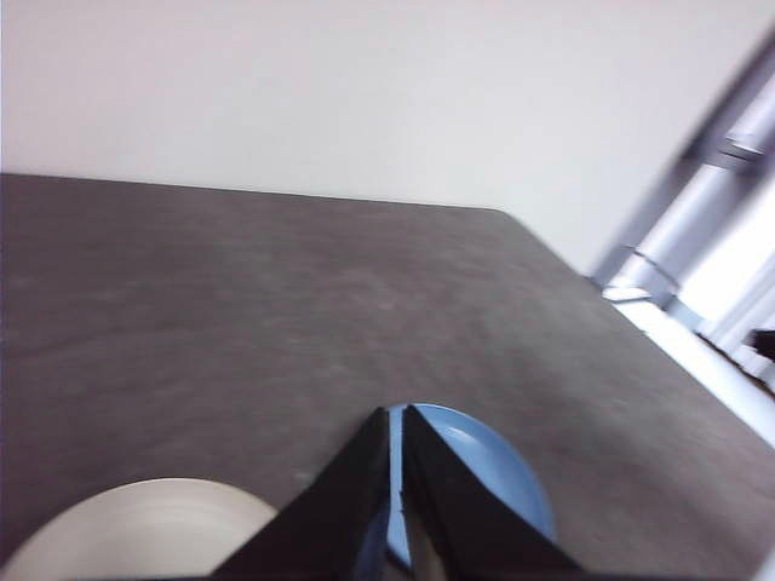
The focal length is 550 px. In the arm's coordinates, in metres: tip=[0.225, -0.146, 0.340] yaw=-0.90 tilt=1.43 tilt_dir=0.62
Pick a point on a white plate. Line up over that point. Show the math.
White plate: at (147, 527)
Going straight down, the gripper lands: below the image
Gap right in the image: about -0.078 m
Gap up in the image: about 0.172 m
Image right, in the arm's axes = (cos(yaw), sin(yaw)) = (cos(-0.90), sin(-0.90)) = (0.622, -0.783)
Image up, in the arm's axes = (-sin(yaw), cos(yaw)) = (0.783, 0.622)
Move = gap right * image right + gap up * image up = -0.078 * (0.622, -0.783) + 0.172 * (0.783, 0.622) = (0.086, 0.168) m
Target = tip + move = (0.225, -0.146) + (0.086, 0.168) = (0.311, 0.022) m
Distance to move = sqrt(0.086^2 + 0.168^2) = 0.189 m
Lined up to begin with (within 0.02 m)? 0.189 >= 0.02, so no
